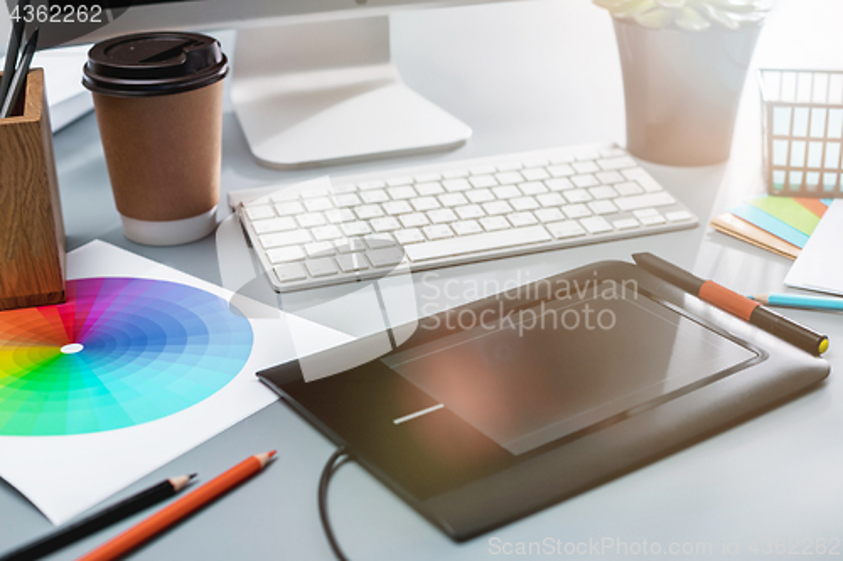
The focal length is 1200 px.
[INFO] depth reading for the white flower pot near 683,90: 78.1 centimetres.
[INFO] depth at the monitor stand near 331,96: 84.6 centimetres.
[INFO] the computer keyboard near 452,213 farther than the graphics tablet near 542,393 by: 14.5 centimetres.
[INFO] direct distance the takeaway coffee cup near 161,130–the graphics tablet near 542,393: 25.6 centimetres.
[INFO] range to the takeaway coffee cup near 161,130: 65.1 centimetres.
